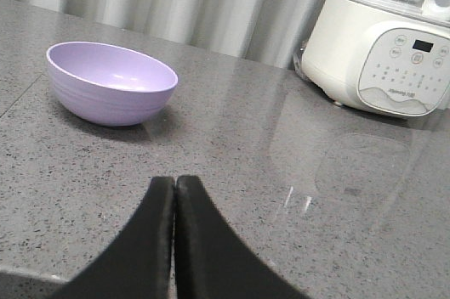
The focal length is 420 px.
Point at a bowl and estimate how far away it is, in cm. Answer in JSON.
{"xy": [91, 66], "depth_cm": 48.8}
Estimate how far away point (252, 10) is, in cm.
84.7
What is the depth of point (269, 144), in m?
0.503
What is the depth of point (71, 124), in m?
0.422
